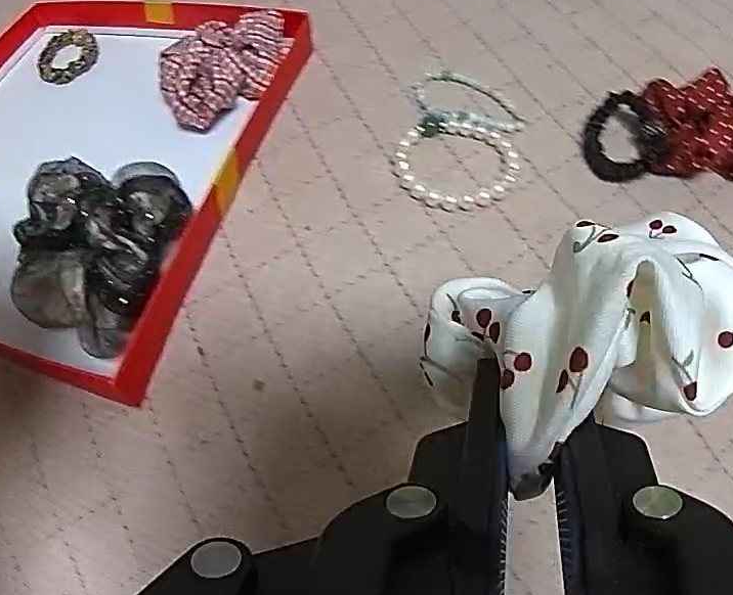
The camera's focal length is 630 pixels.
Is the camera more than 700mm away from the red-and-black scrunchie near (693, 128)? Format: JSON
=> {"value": false}
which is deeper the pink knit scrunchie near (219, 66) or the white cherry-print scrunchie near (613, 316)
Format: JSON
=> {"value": "pink knit scrunchie"}
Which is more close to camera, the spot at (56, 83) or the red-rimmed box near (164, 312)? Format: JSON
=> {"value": "red-rimmed box near (164, 312)"}
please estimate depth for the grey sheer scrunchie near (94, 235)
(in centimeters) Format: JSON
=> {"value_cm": 26.5}
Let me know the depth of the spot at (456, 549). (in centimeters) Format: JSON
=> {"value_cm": 7.4}
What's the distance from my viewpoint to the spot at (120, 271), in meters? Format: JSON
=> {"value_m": 0.267}
